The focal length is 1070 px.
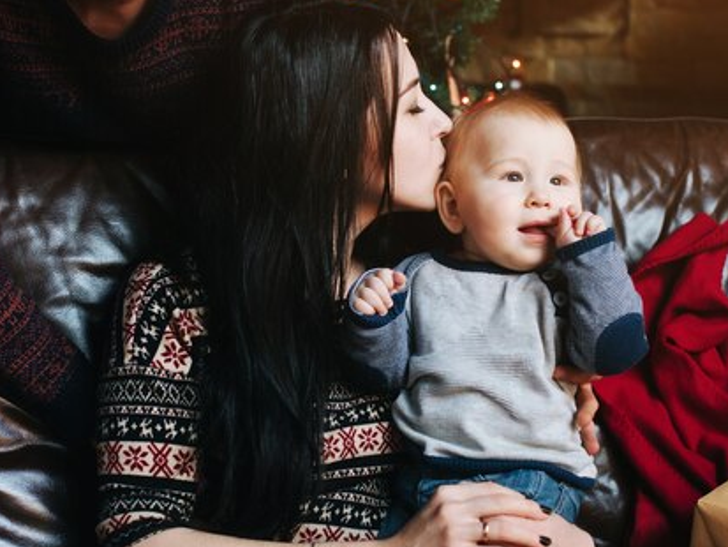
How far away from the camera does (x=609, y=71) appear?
418 centimetres

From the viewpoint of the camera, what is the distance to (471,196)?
4.54 feet

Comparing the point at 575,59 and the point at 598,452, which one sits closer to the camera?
the point at 598,452

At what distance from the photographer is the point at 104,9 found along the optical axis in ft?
4.62

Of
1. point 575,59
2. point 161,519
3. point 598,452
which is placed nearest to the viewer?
point 161,519

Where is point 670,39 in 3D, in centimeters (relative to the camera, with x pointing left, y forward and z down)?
(-117, 405, -89)

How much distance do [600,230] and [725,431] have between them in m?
0.47

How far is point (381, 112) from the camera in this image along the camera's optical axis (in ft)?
4.45

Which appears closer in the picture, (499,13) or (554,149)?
(554,149)

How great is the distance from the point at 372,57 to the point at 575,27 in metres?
3.08

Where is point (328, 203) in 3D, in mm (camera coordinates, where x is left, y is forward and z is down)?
(45, 1366, -88)

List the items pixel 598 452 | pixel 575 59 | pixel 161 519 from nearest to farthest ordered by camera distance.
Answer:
pixel 161 519 < pixel 598 452 < pixel 575 59

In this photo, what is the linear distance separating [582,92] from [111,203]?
3.04 metres

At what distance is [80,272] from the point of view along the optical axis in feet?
4.91

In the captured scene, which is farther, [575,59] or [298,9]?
[575,59]

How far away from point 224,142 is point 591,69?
310cm

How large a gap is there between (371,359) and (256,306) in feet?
0.52

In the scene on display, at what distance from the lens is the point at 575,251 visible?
1.30 metres

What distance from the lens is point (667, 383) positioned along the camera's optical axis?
5.31 feet

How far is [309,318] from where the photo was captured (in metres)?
1.37

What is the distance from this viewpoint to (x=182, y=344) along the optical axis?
1322mm

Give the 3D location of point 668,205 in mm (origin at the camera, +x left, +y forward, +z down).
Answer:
(-534, 1849, -119)

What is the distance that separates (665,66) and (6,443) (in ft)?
10.8
